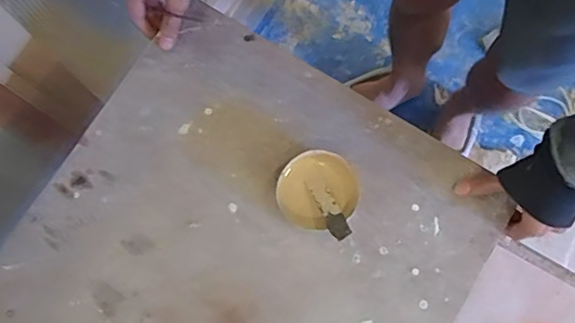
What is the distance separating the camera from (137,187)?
0.57m

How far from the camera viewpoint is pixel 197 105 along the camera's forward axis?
59.1 cm

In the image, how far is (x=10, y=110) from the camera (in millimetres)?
715

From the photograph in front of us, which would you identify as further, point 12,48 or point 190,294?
point 12,48

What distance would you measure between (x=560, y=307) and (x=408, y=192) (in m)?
0.74

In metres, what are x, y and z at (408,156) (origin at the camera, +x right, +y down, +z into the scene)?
(0.138, -0.006, 0.591)

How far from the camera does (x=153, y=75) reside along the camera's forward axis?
59.5cm

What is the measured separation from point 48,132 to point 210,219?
40.8 cm

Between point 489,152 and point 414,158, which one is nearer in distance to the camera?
point 414,158

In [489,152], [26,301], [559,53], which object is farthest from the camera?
[489,152]

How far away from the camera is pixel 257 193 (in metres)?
0.57

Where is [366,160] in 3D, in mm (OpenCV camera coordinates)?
(90, -2, 588)

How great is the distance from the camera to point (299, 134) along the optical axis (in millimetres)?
588

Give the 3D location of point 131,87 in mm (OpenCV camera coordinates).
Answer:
(-178, -84, 590)

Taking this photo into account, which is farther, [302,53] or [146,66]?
[302,53]

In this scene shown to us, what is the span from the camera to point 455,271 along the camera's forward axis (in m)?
0.56

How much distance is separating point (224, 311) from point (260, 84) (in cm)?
25.6

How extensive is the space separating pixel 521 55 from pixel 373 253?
0.992 feet

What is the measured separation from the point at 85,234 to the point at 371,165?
32.2cm

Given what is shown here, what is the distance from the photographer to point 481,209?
22.82 inches

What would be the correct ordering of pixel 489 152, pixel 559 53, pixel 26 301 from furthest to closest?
pixel 489 152 → pixel 559 53 → pixel 26 301

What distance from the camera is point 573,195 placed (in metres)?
0.50

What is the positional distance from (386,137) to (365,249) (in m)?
0.13
